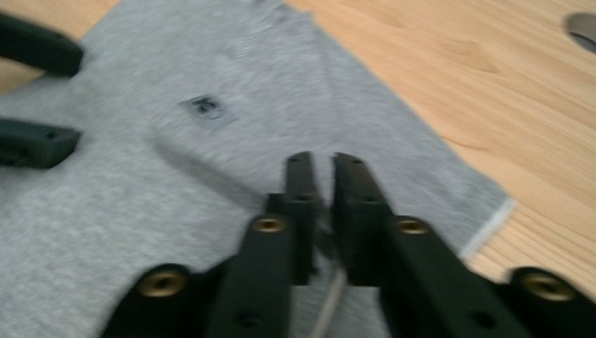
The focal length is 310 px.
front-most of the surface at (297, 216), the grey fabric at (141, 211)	surface at (297, 216)
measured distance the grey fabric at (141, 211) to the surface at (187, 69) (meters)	0.09
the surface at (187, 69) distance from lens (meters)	0.17
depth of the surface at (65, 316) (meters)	0.10
